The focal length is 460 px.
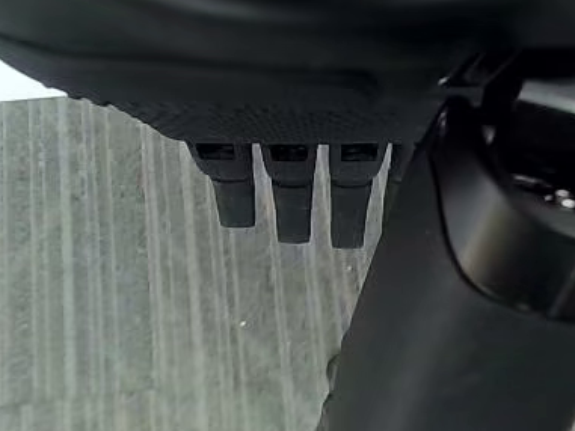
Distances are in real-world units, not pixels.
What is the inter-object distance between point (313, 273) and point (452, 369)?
547mm

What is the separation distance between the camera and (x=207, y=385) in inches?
23.05

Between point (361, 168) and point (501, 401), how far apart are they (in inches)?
2.70

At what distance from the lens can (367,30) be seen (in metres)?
0.053

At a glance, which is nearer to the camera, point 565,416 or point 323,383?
point 565,416

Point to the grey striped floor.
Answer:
(5, 270)

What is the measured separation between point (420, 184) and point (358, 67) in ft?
0.062

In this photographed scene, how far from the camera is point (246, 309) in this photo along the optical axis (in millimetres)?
603

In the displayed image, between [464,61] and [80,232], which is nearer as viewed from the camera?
[464,61]

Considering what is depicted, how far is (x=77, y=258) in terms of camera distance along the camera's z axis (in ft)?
1.996

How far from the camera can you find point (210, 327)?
1.951 ft

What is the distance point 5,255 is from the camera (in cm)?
61.0

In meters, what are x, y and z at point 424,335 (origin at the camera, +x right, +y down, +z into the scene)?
(0.021, 0.018, 0.067)

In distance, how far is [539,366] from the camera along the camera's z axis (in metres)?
0.063

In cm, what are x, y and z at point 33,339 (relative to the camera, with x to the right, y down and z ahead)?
(-30.9, 15.4, 59.3)

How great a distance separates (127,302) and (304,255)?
23.1 centimetres

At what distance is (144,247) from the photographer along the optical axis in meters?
0.610

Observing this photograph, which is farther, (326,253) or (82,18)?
(326,253)
